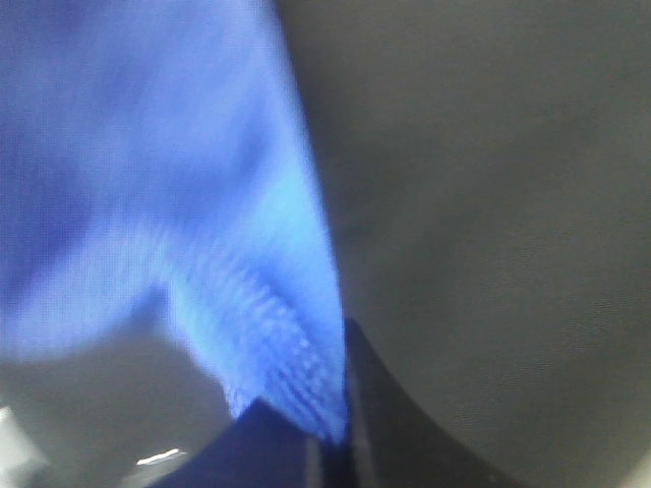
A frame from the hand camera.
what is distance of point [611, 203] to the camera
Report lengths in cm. 42.8 cm
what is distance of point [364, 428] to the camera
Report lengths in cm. 7.6 cm
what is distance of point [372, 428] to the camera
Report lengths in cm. 7.5 cm
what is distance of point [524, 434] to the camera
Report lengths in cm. 39.1 cm
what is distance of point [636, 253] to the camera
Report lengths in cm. 41.8 cm
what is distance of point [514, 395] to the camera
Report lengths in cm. 39.8 cm
